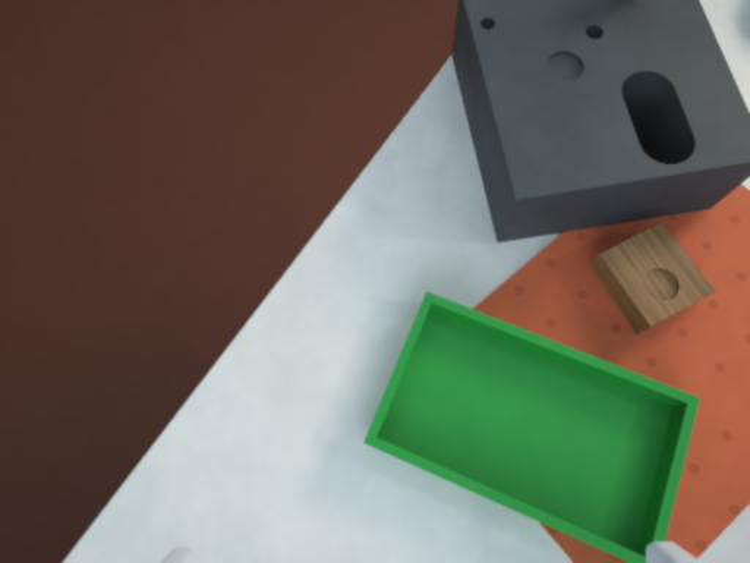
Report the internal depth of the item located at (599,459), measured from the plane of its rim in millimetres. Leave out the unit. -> 20
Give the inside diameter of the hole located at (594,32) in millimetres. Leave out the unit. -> 13
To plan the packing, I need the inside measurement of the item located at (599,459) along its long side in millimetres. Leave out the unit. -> 180
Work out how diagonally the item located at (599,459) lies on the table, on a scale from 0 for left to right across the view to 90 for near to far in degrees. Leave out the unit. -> 23
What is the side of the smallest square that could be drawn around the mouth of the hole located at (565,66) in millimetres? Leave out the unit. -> 26
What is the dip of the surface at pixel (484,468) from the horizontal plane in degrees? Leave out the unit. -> 0
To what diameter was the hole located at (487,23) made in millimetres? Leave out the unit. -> 11
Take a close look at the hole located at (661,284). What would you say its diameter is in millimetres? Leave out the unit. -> 24
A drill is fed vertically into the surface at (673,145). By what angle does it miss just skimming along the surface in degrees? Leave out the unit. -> 0
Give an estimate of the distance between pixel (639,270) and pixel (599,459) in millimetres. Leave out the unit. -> 136
